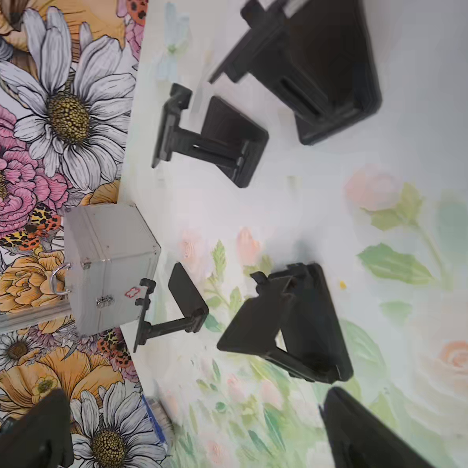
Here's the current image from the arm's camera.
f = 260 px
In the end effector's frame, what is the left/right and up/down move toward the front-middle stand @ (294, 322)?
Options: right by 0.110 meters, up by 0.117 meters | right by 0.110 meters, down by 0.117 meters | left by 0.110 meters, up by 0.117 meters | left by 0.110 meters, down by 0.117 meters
right by 0.110 meters, down by 0.117 meters
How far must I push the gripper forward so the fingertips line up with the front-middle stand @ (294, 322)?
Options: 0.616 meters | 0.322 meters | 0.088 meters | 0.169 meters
0.169 meters
